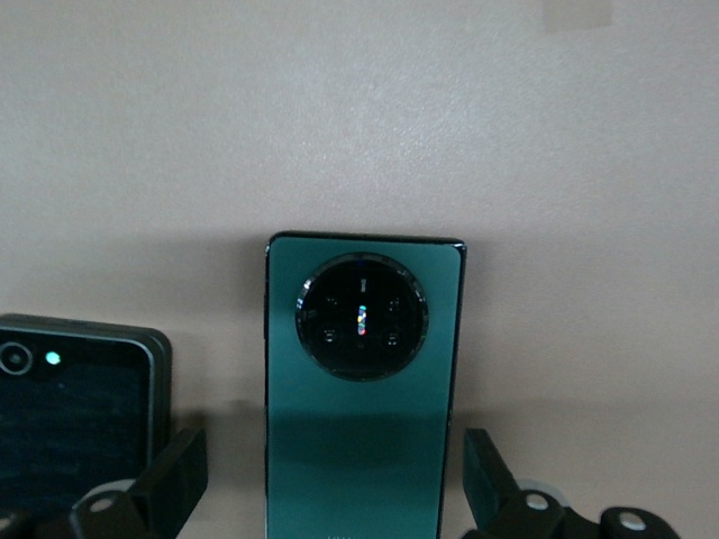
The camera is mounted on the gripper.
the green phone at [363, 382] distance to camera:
0.16 meters
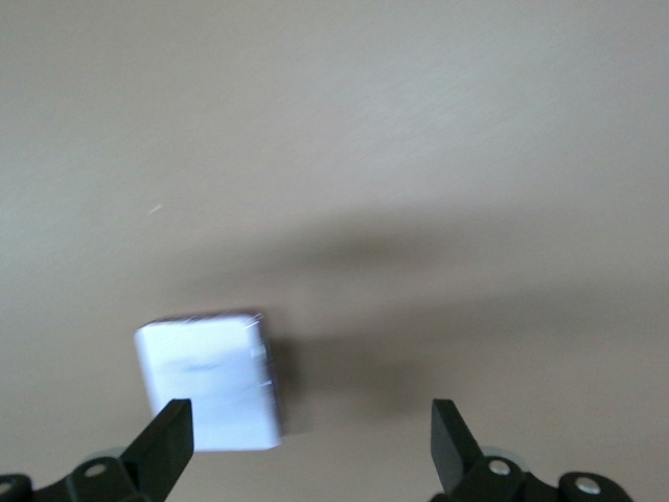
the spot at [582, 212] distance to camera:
0.22 meters
